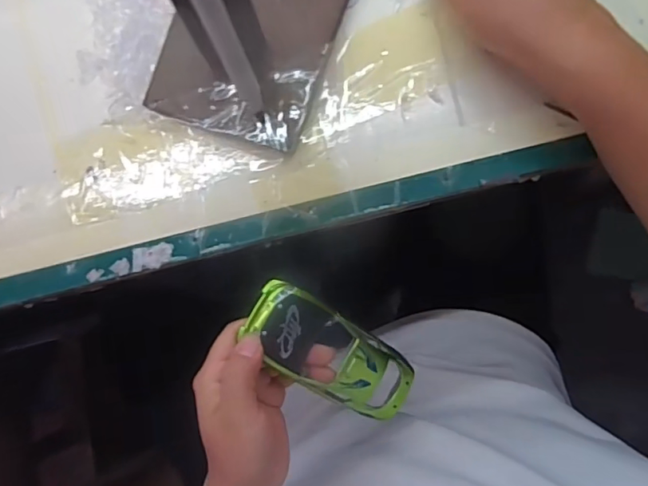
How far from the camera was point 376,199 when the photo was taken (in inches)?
13.23

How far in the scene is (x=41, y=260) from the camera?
0.34 meters

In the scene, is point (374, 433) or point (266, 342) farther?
point (374, 433)

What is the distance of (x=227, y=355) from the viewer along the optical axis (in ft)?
1.01

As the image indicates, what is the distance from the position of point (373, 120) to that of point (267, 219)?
9.1 cm

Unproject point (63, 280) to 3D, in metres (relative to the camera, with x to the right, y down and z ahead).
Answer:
(-0.174, 0.026, 0.345)

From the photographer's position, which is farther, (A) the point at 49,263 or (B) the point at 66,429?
(B) the point at 66,429

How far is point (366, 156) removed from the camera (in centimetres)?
33.8

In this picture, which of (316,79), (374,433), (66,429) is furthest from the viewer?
(66,429)

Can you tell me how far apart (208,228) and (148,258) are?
0.04 metres

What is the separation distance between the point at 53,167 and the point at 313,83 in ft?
0.59

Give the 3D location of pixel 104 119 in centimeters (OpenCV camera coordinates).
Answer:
(-14.6, -8.0, 35.2)

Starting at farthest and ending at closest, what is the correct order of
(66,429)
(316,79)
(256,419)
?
(66,429) → (316,79) → (256,419)

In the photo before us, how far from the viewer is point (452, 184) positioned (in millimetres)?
334

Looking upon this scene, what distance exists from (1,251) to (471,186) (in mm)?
312

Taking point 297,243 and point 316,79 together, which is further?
point 297,243

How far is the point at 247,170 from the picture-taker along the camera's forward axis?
0.34 meters

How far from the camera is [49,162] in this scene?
1.156 ft

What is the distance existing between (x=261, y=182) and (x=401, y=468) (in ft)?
0.71

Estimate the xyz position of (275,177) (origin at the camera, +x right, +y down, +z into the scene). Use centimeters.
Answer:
(-3.2, -4.1, 34.1)

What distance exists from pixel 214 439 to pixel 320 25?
260 millimetres

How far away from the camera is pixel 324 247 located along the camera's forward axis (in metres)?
0.80

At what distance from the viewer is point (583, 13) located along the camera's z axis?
0.940ft
